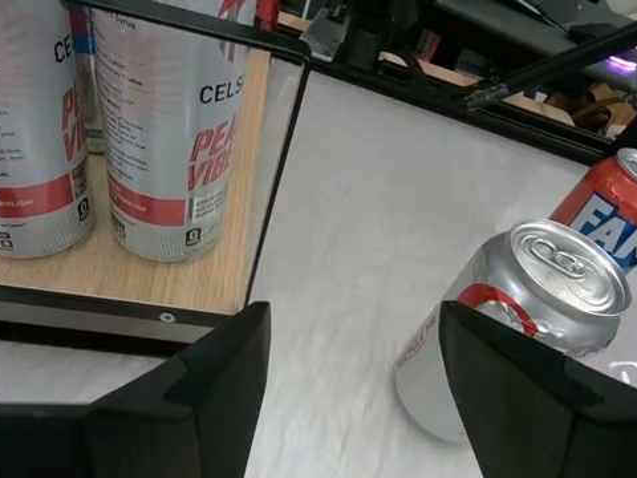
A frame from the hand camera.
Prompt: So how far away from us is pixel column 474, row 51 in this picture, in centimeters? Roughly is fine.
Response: 75

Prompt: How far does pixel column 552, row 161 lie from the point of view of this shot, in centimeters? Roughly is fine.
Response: 54

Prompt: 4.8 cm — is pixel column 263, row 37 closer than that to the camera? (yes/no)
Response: no

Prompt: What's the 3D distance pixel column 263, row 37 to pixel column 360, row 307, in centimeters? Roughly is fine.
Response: 21

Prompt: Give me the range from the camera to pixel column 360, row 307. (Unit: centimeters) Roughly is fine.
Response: 30

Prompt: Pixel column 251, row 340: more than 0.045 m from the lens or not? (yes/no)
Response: yes

